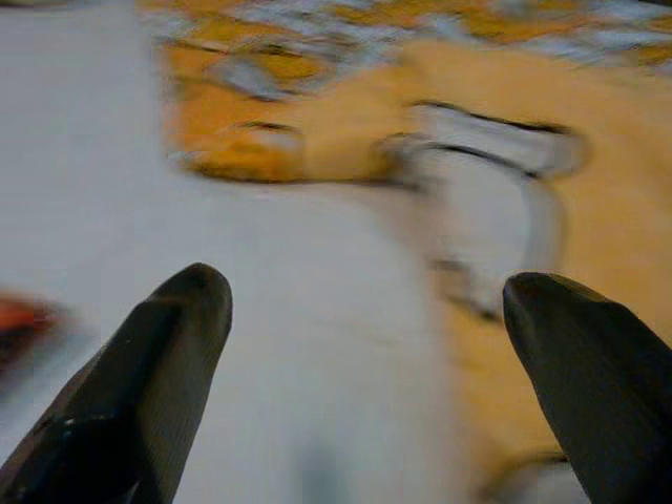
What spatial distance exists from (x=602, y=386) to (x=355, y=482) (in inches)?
6.06

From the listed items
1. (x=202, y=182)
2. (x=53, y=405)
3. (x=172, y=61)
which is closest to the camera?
(x=53, y=405)

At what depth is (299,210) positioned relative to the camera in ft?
1.006

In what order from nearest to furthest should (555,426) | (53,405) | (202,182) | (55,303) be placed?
(53,405)
(555,426)
(55,303)
(202,182)

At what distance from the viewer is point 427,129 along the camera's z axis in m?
0.289

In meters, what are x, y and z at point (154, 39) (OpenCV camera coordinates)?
(-0.251, -0.293, 0.586)

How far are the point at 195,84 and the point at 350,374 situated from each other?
1.182ft

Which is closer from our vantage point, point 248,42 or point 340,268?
point 340,268

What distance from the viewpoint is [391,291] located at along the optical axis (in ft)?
0.828

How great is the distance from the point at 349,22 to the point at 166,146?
0.390 m

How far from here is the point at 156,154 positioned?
36.5 centimetres

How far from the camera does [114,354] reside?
0.065 m

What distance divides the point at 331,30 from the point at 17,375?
54.8cm

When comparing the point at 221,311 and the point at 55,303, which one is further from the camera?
the point at 55,303

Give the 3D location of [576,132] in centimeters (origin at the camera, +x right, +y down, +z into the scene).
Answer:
(15.8, -7.7, 27.7)

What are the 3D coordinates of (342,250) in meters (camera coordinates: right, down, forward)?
(0.004, 0.000, 0.276)

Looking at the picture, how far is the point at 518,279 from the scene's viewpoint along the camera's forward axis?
100 millimetres

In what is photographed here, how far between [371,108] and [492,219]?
0.135 metres

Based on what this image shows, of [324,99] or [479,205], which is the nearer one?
[479,205]

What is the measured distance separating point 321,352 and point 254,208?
0.129 metres

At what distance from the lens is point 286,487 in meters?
0.188

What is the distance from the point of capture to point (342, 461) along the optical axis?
197 mm

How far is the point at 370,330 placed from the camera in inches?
9.30
